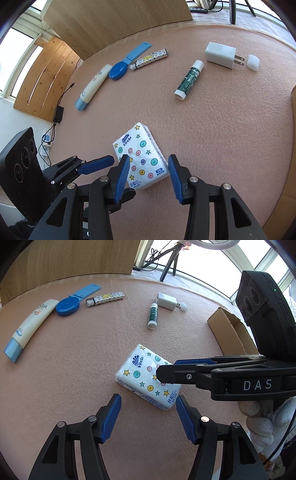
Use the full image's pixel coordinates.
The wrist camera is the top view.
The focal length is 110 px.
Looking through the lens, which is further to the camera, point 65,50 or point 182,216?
point 65,50

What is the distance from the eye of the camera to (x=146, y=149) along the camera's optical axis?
0.428ft

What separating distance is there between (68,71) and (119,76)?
507mm

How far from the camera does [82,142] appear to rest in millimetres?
248

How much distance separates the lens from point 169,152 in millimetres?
144

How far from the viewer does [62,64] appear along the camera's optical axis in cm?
43.0

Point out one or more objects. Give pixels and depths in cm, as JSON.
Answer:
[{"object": "white tissue pack", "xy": [142, 153], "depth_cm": 13.1}]

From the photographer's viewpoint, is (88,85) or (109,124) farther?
(88,85)

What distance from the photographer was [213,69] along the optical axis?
13.8 centimetres

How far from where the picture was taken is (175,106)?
0.512 ft

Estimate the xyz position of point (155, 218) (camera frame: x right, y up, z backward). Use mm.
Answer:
(10, -129, -125)

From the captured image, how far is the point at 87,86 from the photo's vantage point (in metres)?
0.251

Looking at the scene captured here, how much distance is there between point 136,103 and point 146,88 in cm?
3.1

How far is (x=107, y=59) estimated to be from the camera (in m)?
0.313

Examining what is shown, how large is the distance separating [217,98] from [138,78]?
5.77 inches

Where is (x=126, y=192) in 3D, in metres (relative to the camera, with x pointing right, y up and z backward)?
(-0.025, -0.072, -0.111)

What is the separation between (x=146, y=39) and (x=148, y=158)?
30.1 cm
